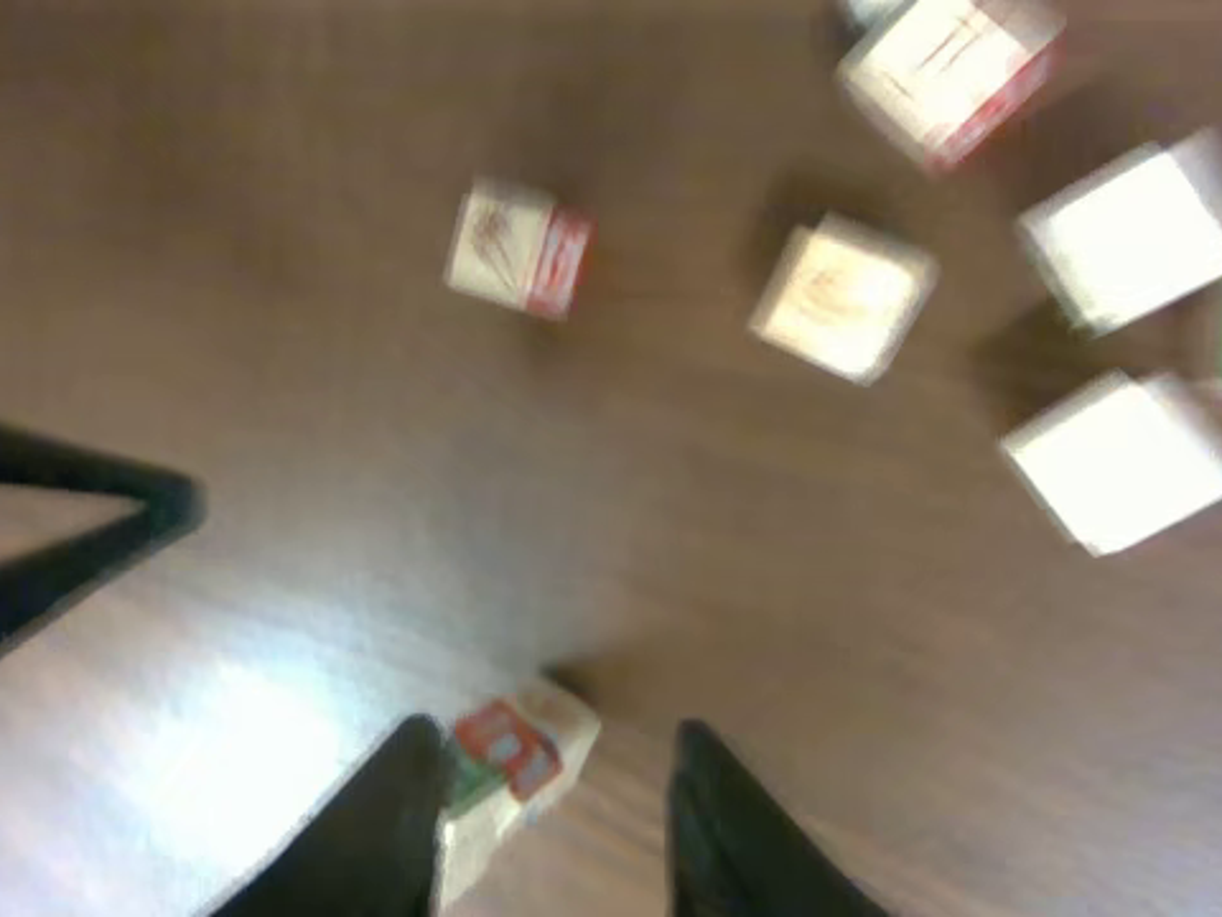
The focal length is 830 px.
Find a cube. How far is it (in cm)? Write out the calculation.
Pixel: (1126, 462)
Opposite edges: (1084, 391), (1168, 525)
Size in pixels = sqrt((1168 - 1084)^2 + (525 - 391)^2) = 158 px
True size ≈ 3.5 cm
Distance = focal length * true size / size in pixels = 830 * 3.5 / 158 = 18.4 cm
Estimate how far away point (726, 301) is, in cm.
26.0
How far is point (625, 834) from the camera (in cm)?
28.1
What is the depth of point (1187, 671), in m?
0.21
